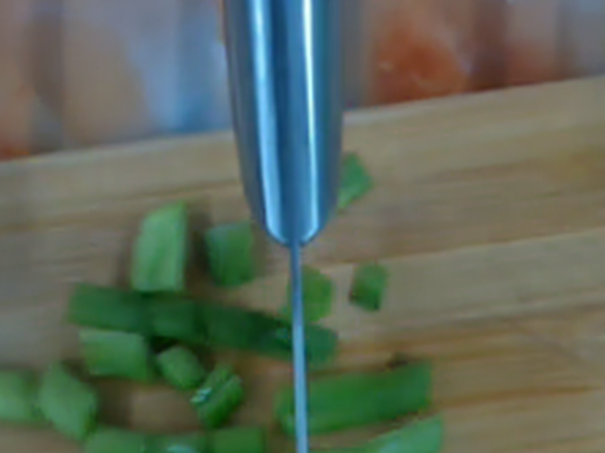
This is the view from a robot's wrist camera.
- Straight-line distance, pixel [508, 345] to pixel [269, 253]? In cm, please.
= 6.6
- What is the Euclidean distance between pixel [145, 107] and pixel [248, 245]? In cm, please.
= 5.1
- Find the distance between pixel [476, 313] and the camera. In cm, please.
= 31.2
